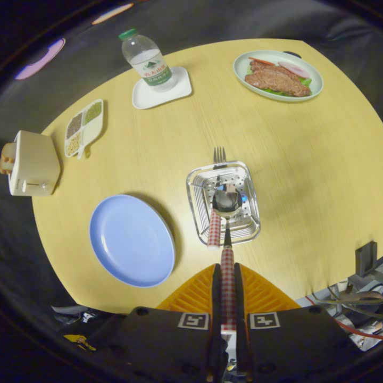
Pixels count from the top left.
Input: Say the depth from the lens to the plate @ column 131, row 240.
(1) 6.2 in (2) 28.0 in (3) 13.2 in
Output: 3
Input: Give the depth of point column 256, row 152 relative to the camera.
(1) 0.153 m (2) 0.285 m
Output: 2
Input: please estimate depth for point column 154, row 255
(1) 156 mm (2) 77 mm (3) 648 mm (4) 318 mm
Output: 4
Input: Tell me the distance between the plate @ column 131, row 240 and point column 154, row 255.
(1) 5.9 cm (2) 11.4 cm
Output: 1
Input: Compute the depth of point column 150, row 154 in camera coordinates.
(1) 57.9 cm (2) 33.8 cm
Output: 2
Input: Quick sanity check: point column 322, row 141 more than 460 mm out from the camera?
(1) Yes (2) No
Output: 2
